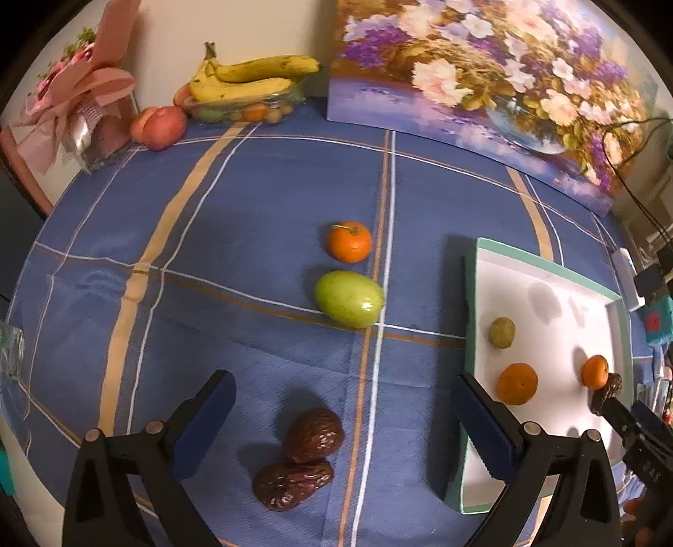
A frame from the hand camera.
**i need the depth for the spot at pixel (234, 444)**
Somewhere near 0.156 m.

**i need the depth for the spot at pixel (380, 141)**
Somewhere near 0.302 m.

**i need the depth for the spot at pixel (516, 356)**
Somewhere near 0.194 m.

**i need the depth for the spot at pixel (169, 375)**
Somewhere near 0.171 m.

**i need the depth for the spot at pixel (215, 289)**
Somewhere near 0.203 m.

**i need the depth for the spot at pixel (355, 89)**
Somewhere near 0.277 m.

